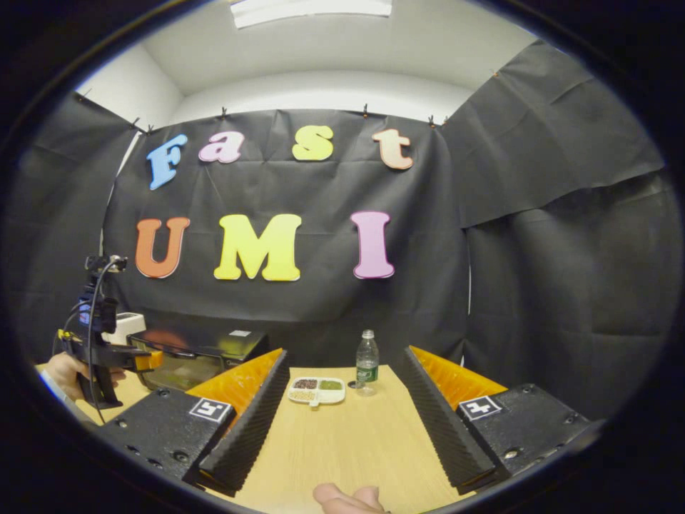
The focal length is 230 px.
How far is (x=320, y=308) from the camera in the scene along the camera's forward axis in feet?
2.764

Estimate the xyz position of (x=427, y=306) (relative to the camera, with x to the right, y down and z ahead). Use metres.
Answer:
(0.344, 0.228, 0.873)

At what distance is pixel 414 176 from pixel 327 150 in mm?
417

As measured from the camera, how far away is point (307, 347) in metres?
0.811

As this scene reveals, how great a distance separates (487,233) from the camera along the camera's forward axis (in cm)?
76.7

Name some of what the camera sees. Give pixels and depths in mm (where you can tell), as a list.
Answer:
- water bottle [367, 368]
- food tray [317, 390]: 536 mm

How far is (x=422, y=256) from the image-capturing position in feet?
2.994

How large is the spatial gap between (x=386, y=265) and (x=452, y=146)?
800 millimetres

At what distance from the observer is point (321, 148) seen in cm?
96.1

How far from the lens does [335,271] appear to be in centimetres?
87.1

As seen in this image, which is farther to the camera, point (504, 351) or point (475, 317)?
point (475, 317)

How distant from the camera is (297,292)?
33.32 inches

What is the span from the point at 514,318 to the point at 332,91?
5.409ft

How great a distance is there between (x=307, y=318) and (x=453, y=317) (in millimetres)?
603

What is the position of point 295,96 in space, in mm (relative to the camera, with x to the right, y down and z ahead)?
(-286, -1127, 1063)

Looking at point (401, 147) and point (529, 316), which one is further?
point (401, 147)

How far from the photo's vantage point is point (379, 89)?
1142mm

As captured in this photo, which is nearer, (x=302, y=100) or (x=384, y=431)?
(x=384, y=431)
